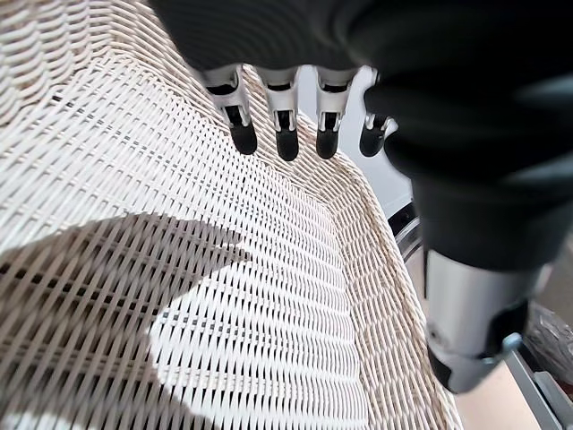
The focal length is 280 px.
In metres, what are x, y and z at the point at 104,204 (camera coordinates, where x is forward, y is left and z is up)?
(0.165, 0.110, 0.015)

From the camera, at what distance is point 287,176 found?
1.054 ft

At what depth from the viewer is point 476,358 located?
0.239ft

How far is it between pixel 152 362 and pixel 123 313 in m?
0.029

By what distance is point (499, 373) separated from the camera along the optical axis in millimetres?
369

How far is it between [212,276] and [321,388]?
11.6cm

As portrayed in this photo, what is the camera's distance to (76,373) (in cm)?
12.2

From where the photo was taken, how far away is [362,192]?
34.7 cm

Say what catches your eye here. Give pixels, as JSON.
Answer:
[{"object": "weave", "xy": [180, 295]}]

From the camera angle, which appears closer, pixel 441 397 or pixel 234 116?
pixel 234 116

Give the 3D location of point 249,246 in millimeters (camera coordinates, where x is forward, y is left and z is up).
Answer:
(230, 36, -13)

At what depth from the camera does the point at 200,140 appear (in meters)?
0.250

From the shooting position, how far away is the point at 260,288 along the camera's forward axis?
8.57 inches

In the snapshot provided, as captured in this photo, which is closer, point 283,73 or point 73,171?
point 283,73

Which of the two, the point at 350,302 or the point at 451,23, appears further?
the point at 350,302

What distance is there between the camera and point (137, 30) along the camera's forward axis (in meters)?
0.214

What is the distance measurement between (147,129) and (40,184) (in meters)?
0.088

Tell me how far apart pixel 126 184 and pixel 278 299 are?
136mm
